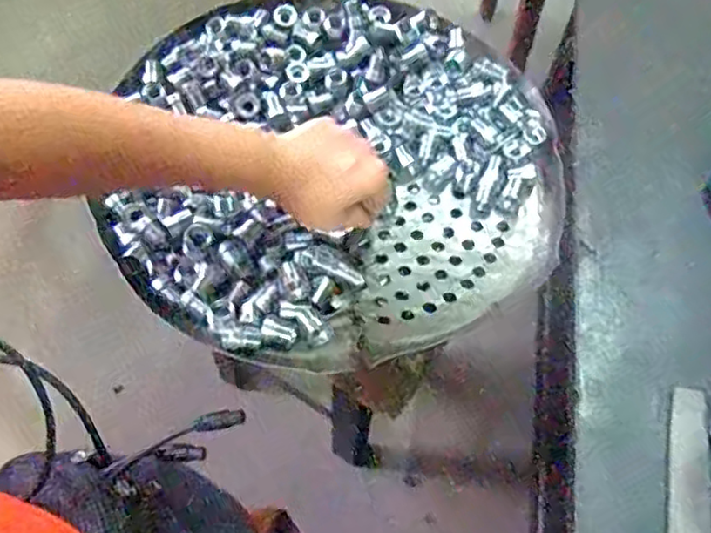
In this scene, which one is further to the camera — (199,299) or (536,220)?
(536,220)

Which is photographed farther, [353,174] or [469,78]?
[469,78]

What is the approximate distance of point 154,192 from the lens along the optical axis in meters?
0.516

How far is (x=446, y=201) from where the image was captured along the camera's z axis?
56.7cm

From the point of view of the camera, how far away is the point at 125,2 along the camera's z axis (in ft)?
1.793

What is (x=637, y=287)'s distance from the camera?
47.2 cm

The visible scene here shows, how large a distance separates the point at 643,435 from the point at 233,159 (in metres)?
0.311

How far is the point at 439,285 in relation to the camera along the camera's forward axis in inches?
20.43

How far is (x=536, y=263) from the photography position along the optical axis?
52.6 centimetres

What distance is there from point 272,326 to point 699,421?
0.921ft

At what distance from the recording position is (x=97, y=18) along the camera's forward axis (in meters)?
0.550

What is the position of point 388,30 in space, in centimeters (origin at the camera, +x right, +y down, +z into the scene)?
(3.0, -21.9, 61.6)

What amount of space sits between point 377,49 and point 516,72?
0.126m

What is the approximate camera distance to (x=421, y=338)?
47.1 centimetres

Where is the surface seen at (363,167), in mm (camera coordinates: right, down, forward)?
(6, -70, 464)

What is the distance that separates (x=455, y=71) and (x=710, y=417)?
347mm

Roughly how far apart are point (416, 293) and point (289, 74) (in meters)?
0.242

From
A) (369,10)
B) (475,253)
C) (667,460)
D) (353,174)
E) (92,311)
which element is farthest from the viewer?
(92,311)

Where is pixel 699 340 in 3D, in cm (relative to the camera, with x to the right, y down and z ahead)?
(22.8, 5.0, 44.7)

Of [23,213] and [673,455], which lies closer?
[673,455]

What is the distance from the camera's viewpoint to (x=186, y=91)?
1.910 feet

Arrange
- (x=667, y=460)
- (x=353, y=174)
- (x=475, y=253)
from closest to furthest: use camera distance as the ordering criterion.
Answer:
(x=667, y=460), (x=353, y=174), (x=475, y=253)

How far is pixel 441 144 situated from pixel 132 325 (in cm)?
68.5
